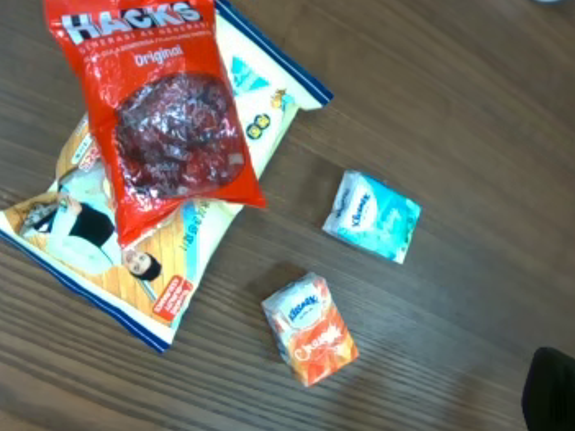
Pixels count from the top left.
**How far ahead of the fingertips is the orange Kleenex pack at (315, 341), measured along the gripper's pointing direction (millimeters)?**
239mm

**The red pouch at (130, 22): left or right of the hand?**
Left

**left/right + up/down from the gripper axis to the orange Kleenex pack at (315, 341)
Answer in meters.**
0.042m right, then 0.206m down

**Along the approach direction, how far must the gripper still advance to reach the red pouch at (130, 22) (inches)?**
10.2in

